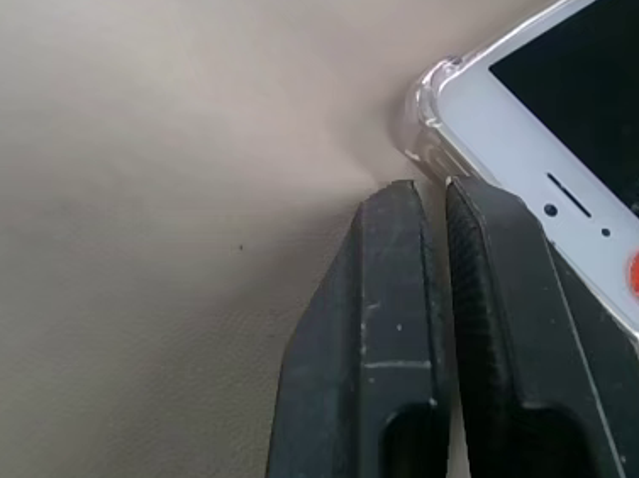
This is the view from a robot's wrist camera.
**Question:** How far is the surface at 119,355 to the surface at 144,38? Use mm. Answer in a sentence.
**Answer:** Taking depth into account, the surface at 119,355 and the surface at 144,38 are 53 mm apart.

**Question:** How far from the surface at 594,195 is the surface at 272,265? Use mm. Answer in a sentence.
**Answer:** A string stretched from the surface at 272,265 to the surface at 594,195 would measure 51 mm.

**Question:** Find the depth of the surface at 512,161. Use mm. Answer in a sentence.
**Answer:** The surface at 512,161 appears at a camera distance of 102 mm.

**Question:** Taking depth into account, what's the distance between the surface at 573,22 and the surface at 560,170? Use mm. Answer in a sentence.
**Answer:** The distance from the surface at 573,22 to the surface at 560,170 is 32 mm.

